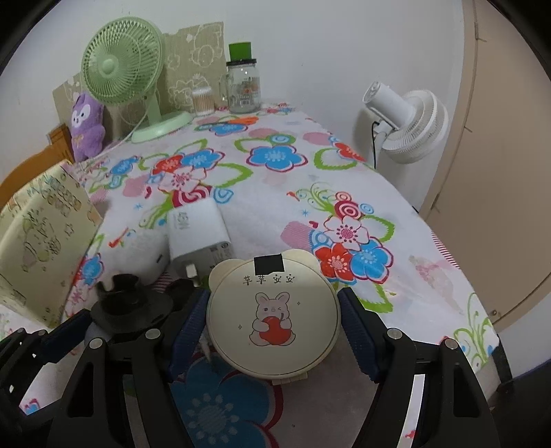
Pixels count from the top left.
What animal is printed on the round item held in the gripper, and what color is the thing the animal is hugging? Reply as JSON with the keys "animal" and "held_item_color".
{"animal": "rabbit", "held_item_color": "red"}
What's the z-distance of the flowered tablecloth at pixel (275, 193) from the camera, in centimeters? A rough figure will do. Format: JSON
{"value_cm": 22}
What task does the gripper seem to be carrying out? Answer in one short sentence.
The gripper is holding a round, cream-colored item above the table, seemingly to pick it up or put it down.
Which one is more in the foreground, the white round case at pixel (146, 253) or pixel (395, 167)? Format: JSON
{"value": "white round case at pixel (146, 253)"}
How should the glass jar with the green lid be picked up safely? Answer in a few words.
Grip its body gently and keep it upright.
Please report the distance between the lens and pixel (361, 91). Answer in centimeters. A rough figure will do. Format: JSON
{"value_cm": 58}
